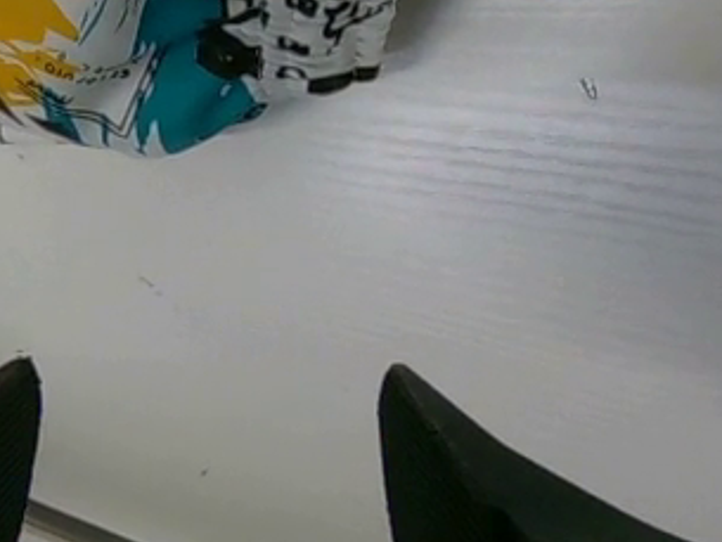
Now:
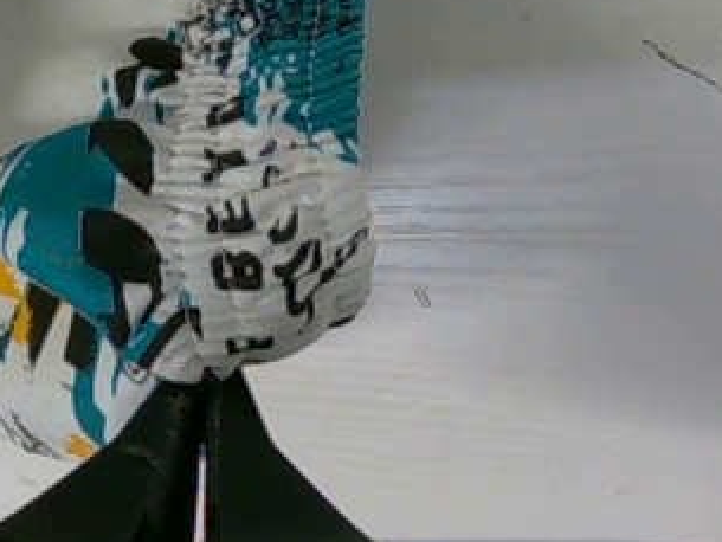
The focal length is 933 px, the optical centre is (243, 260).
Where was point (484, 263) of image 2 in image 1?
[664, 56]
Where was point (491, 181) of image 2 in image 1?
out of view
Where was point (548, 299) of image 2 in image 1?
out of view
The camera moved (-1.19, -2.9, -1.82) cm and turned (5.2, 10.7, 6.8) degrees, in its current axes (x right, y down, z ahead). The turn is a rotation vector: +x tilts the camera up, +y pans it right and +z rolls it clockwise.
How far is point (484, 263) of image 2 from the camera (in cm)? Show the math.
Match in image 1: (664, 56)
Lens distortion: small
Corrected for the turn = (664, 56) rotated by (-5.2, -10.7, -6.8) degrees = (444, 118)
Parallax in y = 118 - 263 = -145 px
Pixels from centre = 118 - 260 = -142 px
Depth = (focal length * move down - pixels from centre * move ahead) / parallax = (933 * (-2.9) - (-142) * (-1.82)) / (-145) = (-2705.7 - 258.44) / (-145) = -2964.14 / (-145) = 20.4 cm
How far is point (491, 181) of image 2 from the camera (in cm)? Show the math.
Match in image 1: out of view, so can't triangulate
Depth ~ 19.2 cm
